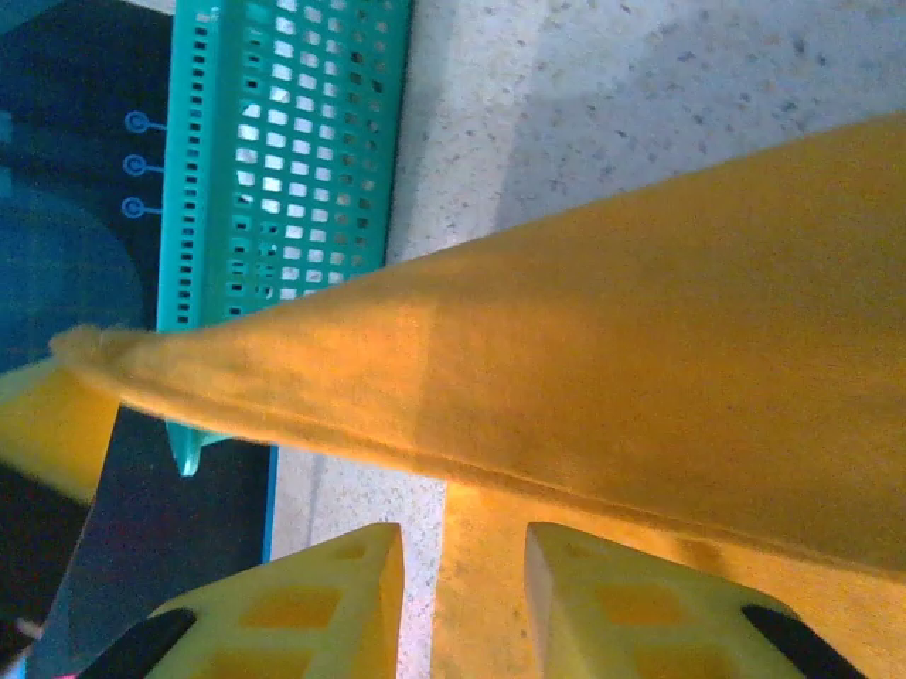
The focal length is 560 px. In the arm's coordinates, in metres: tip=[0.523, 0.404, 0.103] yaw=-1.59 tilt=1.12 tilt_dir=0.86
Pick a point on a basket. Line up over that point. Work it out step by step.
Basket: pixel (288, 85)
Spot straight below the gripper: (749, 509)
Gap right in the picture ≈ -0.164 m
Gap up in the picture ≈ 0.184 m
Picture right, in the arm's axes = (cos(yaw), sin(yaw)) = (cos(-1.59), sin(-1.59)) = (-0.019, -1.000)
Picture up, in the arm's axes = (-sin(yaw), cos(yaw)) = (1.000, -0.019)
Move = gap right × picture right + gap up × picture up = -0.164 × (-0.019, -1.000) + 0.184 × (1.000, -0.019) = (0.187, 0.161) m
Target = tip + move = (0.523, 0.404) + (0.187, 0.161) = (0.710, 0.565) m
Distance to move = √(0.187² + 0.161²) = 0.247 m
Lined up before the move (within 0.02 m)? 0.247 ≥ 0.02, so no
